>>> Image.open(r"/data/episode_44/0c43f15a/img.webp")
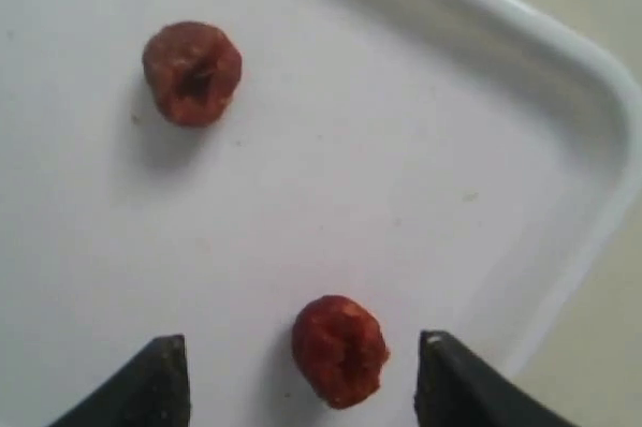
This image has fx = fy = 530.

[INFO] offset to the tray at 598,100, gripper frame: Right 8.0 cm, up 5.4 cm and forward 4.7 cm
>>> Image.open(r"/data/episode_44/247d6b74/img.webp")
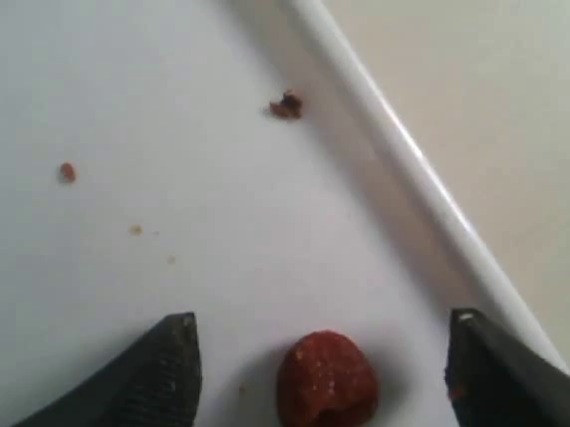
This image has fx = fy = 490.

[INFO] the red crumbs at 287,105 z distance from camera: 13.0 cm
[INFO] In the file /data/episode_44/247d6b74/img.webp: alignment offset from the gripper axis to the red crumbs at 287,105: Left 0.9 cm and up 5.4 cm
